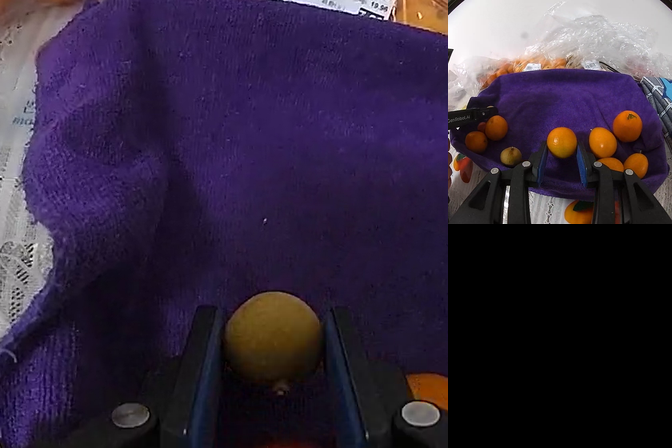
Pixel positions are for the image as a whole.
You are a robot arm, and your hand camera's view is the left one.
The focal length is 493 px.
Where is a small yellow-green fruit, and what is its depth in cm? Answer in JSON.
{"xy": [274, 338], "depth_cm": 11.0}
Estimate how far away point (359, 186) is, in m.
0.172
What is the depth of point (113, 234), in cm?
10.1
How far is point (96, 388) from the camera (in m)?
0.096
